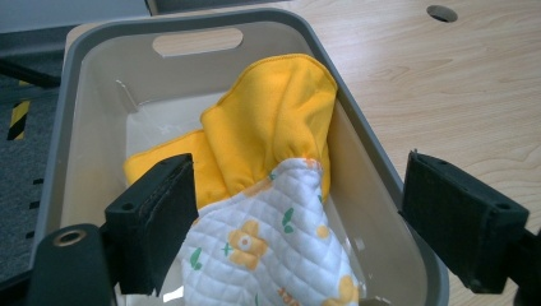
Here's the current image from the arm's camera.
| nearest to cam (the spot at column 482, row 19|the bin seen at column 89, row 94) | bin seen at column 89, row 94 |
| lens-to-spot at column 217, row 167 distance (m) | 0.209 |
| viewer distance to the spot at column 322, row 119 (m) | 0.187 |
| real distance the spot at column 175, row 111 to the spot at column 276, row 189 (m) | 0.171 |
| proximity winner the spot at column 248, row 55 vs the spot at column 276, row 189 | spot at column 276, row 189 |
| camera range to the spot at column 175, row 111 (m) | 0.292 |
